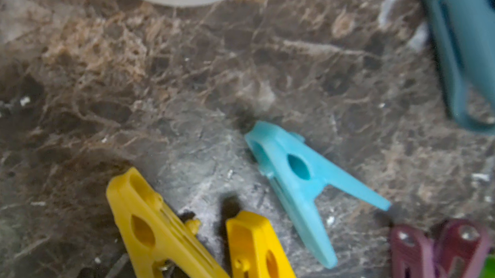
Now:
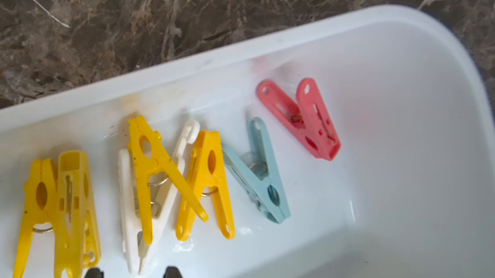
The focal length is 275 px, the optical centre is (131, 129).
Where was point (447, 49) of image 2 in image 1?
out of view
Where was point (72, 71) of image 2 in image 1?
out of view
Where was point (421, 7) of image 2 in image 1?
out of view
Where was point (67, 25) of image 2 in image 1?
out of view
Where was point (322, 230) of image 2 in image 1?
out of view
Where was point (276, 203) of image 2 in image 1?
out of view
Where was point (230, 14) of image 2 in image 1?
out of view
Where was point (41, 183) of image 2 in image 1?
moved
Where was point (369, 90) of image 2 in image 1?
out of view
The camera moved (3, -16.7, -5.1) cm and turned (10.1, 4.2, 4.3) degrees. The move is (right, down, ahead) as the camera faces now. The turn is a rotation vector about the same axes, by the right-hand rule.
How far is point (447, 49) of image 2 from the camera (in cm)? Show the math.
Match in image 1: out of view, so can't triangulate
Estimated depth ≈ 10.9 cm
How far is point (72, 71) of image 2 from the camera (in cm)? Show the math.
Match in image 1: out of view, so can't triangulate
Estimated depth ≈ 14.4 cm
